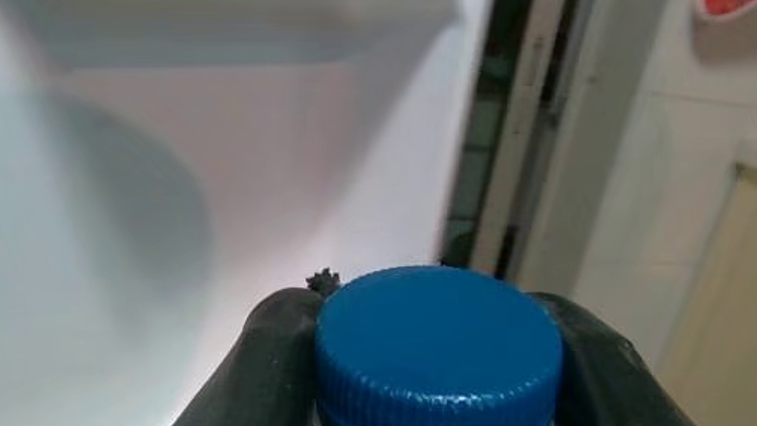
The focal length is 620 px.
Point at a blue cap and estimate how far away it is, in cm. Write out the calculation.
Pixel: (438, 359)
Edge pixels: (318, 378), (559, 378)
Size in the image = 559 − 318 = 241 px
Real size ≈ 2.7 cm
Depth = focal length × real size ÷ size in the image = 620 × 2.7 ÷ 241 = 6.9 cm
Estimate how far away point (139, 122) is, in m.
0.180
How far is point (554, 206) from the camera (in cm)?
102.1
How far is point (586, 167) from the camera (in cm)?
94.8
